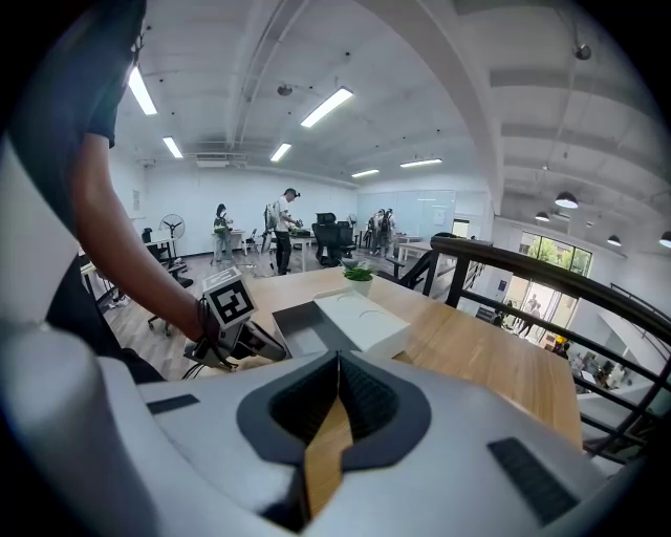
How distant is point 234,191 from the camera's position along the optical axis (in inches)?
172.93

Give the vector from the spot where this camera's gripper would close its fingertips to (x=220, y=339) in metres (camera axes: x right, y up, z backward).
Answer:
(-0.174, -0.053, -0.095)

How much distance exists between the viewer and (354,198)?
6571mm

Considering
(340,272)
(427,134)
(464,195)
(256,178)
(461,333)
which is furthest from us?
(256,178)

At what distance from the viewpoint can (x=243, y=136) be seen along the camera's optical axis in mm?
3357

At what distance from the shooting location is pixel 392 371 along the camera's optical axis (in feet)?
0.235

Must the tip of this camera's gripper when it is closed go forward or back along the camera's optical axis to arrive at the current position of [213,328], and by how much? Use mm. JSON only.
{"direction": "forward", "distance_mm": 100}

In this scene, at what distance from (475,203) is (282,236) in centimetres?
548.7

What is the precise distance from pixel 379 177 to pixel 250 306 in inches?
269.70

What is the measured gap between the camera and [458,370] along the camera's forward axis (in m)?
0.288

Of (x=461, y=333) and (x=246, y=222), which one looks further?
(x=246, y=222)

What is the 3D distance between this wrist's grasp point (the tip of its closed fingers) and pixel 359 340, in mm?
224

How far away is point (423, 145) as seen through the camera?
3.718 metres

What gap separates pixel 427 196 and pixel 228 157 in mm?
6597

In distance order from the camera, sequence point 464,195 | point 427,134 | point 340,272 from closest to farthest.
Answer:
1. point 340,272
2. point 427,134
3. point 464,195

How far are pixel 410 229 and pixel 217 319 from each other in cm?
585.7

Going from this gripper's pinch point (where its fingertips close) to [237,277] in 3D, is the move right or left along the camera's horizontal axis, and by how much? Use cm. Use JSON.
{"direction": "left", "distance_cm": 14.6}

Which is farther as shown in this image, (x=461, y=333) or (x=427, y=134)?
(x=427, y=134)

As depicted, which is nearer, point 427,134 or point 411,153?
point 427,134

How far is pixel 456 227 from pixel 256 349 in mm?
5833

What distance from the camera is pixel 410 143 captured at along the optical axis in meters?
3.760

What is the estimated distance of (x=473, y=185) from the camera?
360.3 centimetres

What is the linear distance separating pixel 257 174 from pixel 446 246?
6039 millimetres

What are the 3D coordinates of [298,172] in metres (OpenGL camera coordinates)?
(-1.409, 3.544, -5.084)

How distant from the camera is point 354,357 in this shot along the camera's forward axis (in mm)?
94

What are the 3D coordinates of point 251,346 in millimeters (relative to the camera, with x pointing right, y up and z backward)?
(-150, -132, -241)

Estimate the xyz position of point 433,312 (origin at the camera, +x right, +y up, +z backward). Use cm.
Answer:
(37.0, -15.9, -54.6)
